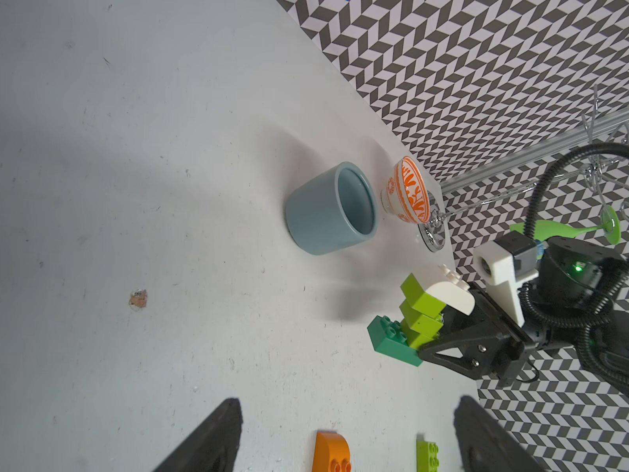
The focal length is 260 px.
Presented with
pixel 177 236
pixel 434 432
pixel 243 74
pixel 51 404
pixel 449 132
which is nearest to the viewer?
pixel 51 404

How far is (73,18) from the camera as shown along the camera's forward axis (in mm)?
198

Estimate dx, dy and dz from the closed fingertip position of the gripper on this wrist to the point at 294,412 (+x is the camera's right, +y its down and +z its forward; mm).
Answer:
(-26, 96, 144)

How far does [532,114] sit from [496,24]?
0.296 m

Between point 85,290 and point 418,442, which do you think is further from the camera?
point 418,442

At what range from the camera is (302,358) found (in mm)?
259

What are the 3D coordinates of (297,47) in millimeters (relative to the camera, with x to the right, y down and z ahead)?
(-23, -260, 412)

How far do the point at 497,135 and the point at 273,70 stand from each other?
0.635 m

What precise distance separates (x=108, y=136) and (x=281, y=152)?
0.165m

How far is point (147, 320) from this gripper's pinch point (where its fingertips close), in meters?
0.143

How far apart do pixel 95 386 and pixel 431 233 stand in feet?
2.046

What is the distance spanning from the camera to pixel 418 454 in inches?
14.25

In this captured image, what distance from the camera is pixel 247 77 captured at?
1.014 ft

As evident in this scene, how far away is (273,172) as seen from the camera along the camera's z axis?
11.74 inches

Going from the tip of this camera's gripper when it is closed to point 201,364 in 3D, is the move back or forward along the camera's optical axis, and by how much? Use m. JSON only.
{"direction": "forward", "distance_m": 0.100}

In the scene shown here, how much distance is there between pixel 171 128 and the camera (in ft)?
0.742

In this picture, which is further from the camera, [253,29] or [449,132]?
[449,132]

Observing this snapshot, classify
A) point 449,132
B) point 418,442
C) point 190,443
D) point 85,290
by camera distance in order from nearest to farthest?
point 190,443
point 85,290
point 418,442
point 449,132

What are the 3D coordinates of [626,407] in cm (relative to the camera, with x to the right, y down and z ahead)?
(70.0, 35.8, 50.5)

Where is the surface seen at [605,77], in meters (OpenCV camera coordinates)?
(0.618, -0.319, 0.531)

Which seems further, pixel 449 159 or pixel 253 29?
pixel 449 159

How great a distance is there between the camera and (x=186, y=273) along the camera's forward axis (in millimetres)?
202

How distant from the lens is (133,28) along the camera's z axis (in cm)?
22.6

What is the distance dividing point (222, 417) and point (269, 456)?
0.575 feet

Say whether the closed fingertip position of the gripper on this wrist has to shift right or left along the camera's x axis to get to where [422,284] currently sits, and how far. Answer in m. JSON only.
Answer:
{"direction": "right", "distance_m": 0.101}

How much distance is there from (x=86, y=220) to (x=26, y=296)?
0.152 feet

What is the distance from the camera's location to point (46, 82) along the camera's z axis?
17.6cm
